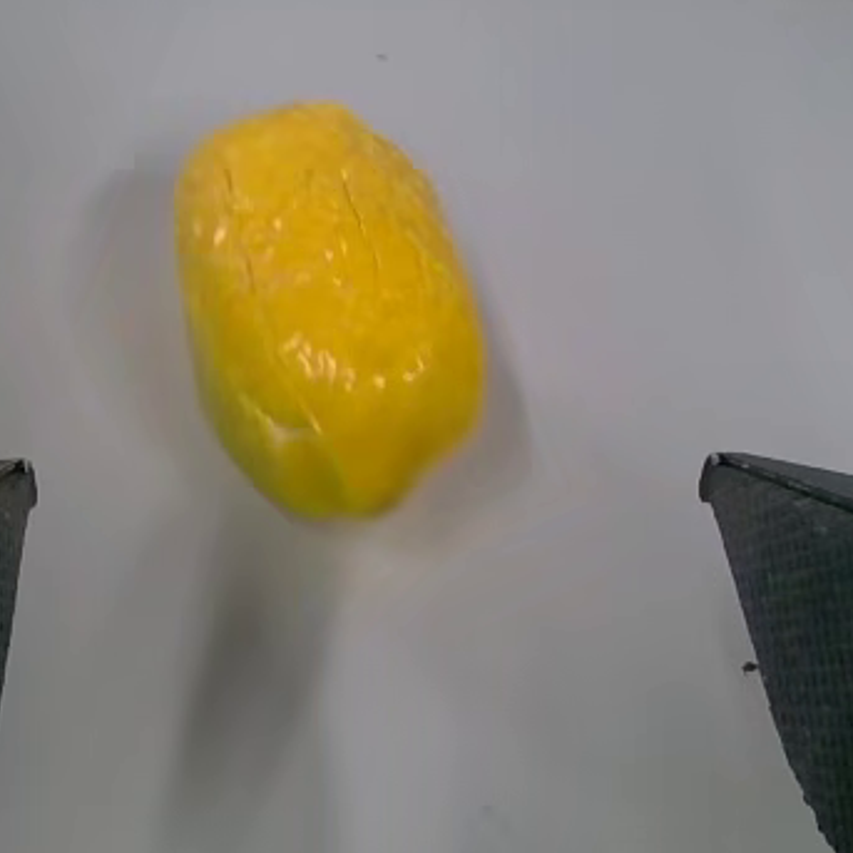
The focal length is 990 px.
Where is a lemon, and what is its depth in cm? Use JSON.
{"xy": [329, 309], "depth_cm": 14.5}
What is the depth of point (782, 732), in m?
0.09
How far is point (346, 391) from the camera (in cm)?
14.3
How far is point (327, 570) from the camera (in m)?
0.15
